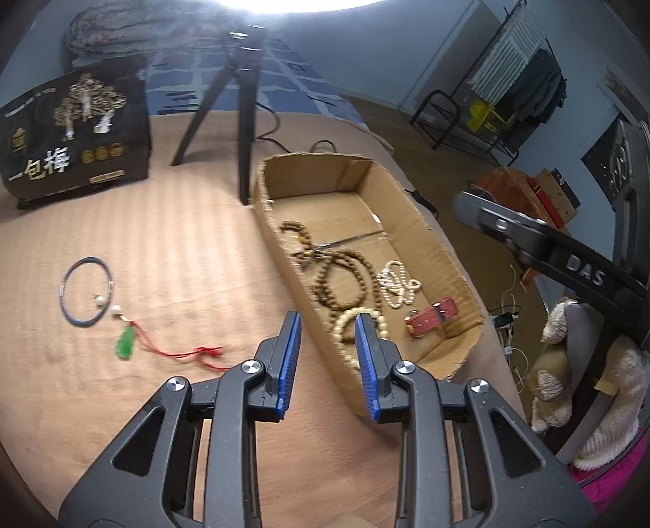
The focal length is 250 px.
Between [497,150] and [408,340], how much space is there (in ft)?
10.361

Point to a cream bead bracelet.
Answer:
(343,323)

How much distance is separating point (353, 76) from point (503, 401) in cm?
188.9

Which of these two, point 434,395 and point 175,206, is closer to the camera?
point 434,395

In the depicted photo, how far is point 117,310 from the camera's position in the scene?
159 millimetres

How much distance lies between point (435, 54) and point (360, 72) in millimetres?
661

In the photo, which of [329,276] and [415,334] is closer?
[415,334]

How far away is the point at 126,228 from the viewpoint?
201mm

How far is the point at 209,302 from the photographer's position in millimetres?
203

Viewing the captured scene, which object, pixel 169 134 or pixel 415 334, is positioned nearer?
pixel 415 334

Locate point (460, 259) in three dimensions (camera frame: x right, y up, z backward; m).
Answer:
(0.569, -0.012, -0.952)

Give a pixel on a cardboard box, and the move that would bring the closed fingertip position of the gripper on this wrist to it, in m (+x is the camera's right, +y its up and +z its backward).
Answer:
(408, 205), offset (0.101, 0.098, -0.163)

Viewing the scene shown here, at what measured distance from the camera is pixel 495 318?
30.30 inches

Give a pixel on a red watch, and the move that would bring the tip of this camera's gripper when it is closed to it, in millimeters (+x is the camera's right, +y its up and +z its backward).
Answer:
(431, 317), offset (98, -22, -84)

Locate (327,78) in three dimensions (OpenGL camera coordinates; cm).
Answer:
(1.0, 119.8, -138.0)

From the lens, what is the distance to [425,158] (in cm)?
136.9

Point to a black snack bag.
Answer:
(77,130)

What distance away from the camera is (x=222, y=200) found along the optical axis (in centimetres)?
26.8

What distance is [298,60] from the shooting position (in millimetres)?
751

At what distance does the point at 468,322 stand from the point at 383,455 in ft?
0.561

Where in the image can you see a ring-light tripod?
(243, 118)

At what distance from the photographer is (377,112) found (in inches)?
60.30

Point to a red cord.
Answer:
[210, 352]
